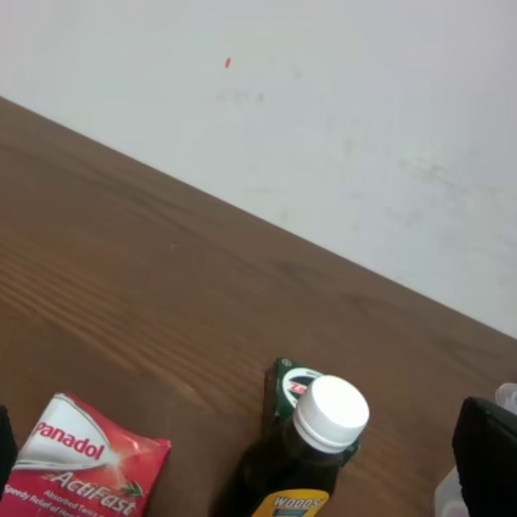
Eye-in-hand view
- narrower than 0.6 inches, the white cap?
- no
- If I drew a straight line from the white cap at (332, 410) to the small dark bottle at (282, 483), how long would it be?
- A string stretched from the white cap at (332, 410) to the small dark bottle at (282, 483) would measure 1.8 inches.
